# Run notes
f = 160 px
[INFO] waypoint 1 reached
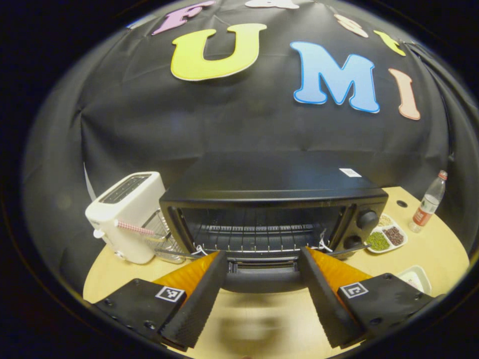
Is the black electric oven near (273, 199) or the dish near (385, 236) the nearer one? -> The black electric oven
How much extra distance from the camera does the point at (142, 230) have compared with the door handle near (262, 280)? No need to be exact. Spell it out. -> One hundred thirty-two millimetres
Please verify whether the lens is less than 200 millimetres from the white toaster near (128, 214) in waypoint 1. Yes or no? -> No
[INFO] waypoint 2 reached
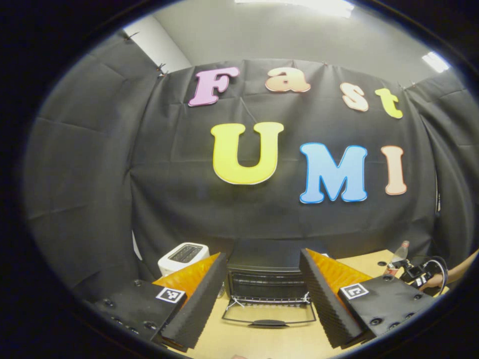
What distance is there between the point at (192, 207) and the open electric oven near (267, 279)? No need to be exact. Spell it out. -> Five hundred twelve millimetres
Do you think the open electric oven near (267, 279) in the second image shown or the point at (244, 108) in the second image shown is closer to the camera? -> The open electric oven near (267, 279) in the second image shown
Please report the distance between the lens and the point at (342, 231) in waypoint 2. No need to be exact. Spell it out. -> Six hundred thirty millimetres
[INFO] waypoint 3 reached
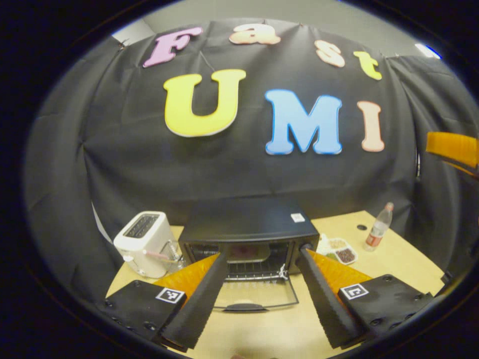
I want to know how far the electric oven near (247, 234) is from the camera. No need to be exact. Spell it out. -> Three hundred fifty-six millimetres
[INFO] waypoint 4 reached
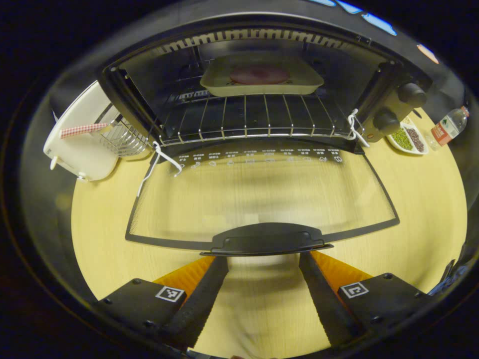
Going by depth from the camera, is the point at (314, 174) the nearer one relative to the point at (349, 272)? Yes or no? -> No
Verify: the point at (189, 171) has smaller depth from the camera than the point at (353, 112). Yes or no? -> No
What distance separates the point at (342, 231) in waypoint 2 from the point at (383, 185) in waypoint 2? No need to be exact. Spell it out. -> Three hundred seventy-two millimetres
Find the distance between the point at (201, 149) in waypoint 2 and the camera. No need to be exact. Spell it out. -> Seven hundred eighty-eight millimetres
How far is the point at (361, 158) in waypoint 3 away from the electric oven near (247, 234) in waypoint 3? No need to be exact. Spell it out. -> Seven hundred millimetres
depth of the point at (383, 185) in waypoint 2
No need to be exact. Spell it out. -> Five hundred ninety-five millimetres
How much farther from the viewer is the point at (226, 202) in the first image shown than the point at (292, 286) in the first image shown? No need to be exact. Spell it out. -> Seventy-one millimetres
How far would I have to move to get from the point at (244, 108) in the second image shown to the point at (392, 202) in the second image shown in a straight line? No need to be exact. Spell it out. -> One thousand twenty-six millimetres
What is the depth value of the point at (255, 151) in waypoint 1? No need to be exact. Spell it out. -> Five hundred three millimetres
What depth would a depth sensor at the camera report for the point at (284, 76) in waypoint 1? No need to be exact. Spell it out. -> Three hundred eighty-three millimetres
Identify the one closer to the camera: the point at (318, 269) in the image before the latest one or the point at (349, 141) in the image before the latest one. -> The point at (318, 269) in the image before the latest one
